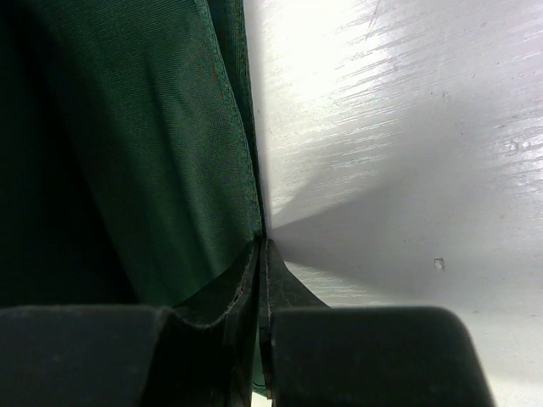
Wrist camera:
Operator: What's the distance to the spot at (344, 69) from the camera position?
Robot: About 102 mm.
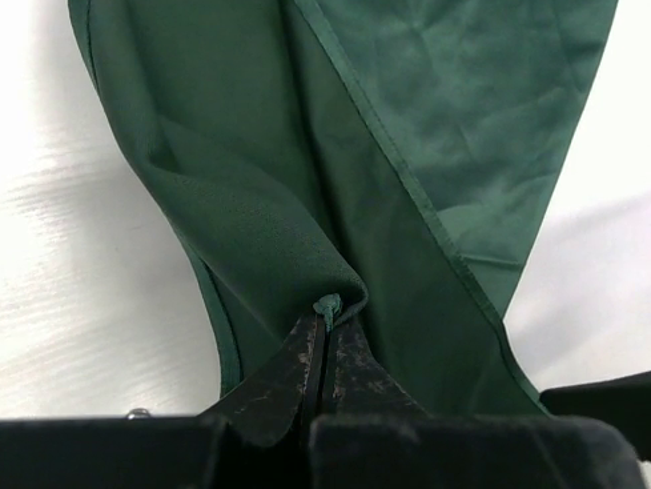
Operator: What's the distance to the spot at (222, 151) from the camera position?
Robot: About 244 mm.
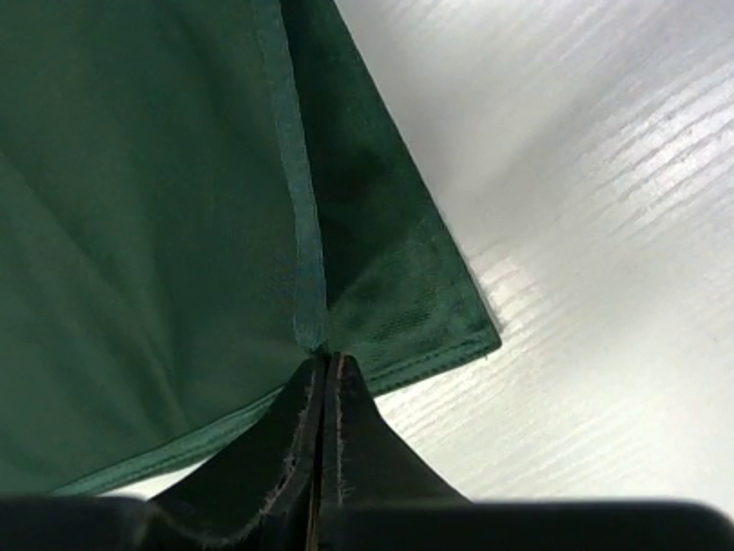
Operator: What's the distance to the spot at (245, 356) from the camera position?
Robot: About 222 mm.
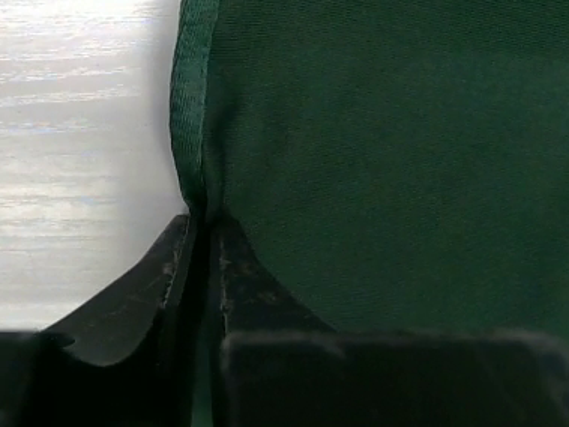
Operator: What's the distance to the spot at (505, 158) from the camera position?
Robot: About 149 mm.
